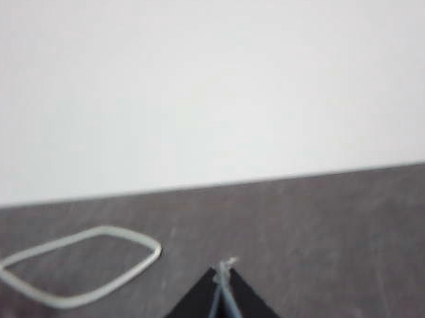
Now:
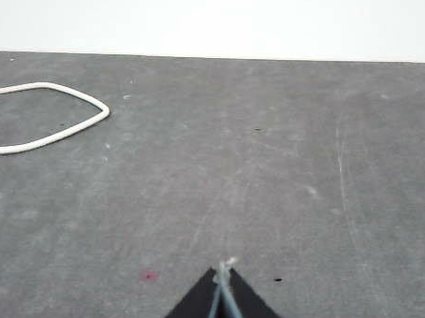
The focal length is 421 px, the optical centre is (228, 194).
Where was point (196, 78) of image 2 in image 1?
[233, 204]
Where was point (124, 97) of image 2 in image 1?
[172, 233]
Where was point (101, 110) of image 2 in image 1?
[154, 250]
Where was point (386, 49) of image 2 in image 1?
[404, 153]
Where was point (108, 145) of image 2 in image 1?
[163, 285]
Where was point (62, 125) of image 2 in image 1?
[121, 270]
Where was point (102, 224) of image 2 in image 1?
out of view
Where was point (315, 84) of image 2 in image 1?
[342, 197]
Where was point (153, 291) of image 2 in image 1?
out of view
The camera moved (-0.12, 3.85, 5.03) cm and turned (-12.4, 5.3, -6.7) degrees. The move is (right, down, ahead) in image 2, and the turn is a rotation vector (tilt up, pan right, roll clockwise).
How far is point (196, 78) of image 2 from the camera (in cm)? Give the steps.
In image 1: (233, 204)
Lens distortion: small
Corrected for the turn = (233, 204) rotated by (12.4, -5.3, 6.7) degrees = (198, 110)
Disparity in y = 110 - 78 = 32 px
Pixels from centre = 110 - 194 = -84 px
Depth = (focal length · move down - pixels from centre · move ahead) / disparity = (421 · 3.85 - (-84) · 5.03) / 32 = (1620.85 - (-422.52)) / 32 = 2043.37 / 32 = 63.9 cm
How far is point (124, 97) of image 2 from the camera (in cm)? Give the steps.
In image 1: (172, 233)
Lens distortion: small
Corrected for the turn = (172, 233) rotated by (12.4, -5.3, 6.7) degrees = (132, 132)
Disparity in y = 132 - 97 = 35 px
Pixels from centre = 132 - 194 = -62 px
Depth = (focal length · move down - pixels from centre · move ahead) / disparity = (421 · 3.85 - (-62) · 5.03) / 35 = (1620.85 - (-311.86)) / 35 = 1932.71 / 35 = 55.2 cm
